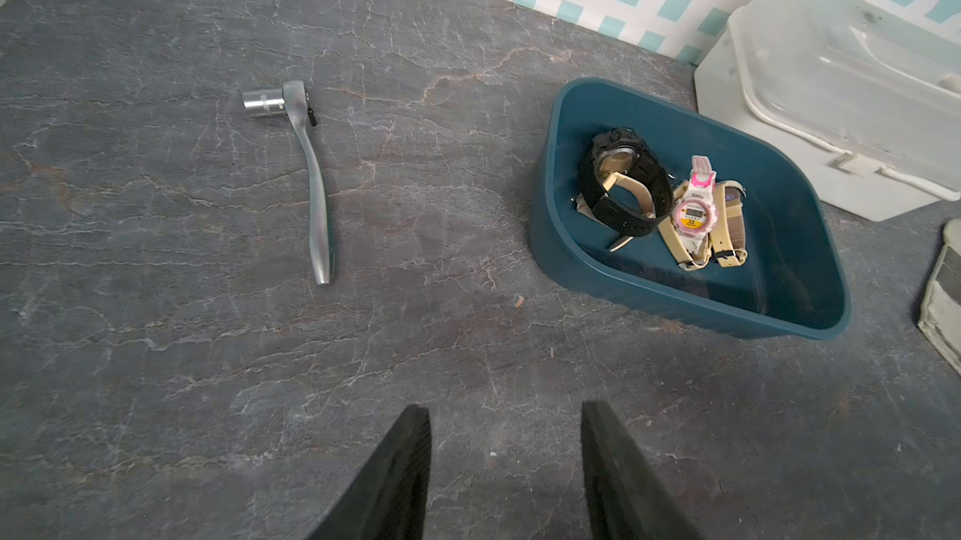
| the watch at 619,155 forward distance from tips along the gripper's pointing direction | 23.0 cm. |
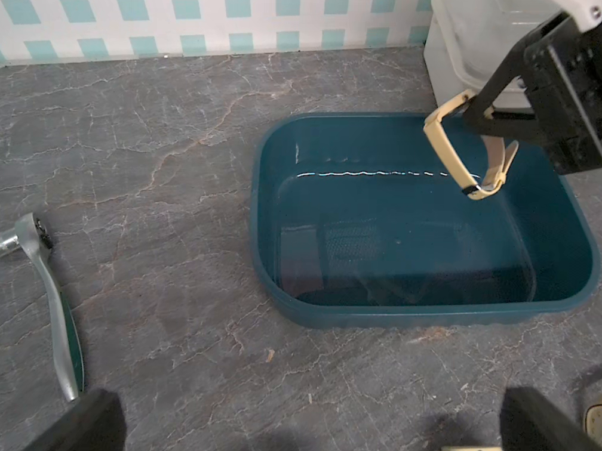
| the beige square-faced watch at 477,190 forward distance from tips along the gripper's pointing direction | 18.4 cm. |
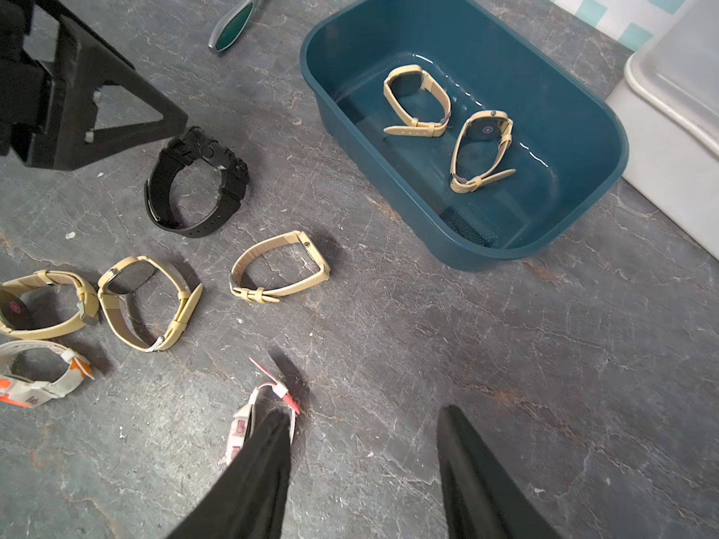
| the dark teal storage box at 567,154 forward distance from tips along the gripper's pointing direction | 20.9 cm. |
